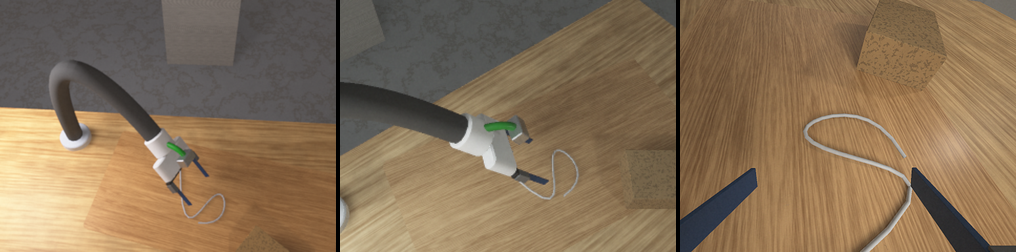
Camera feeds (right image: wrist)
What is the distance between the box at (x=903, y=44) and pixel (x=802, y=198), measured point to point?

18.9 centimeters

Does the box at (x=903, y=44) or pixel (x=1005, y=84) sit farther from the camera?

pixel (x=1005, y=84)

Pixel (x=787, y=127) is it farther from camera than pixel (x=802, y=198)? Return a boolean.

true

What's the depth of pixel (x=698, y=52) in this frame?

18.4 centimeters

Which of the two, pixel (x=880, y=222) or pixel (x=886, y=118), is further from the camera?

pixel (x=886, y=118)

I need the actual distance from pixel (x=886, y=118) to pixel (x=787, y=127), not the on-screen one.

10.5 centimeters

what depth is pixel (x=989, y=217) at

13.6 centimeters

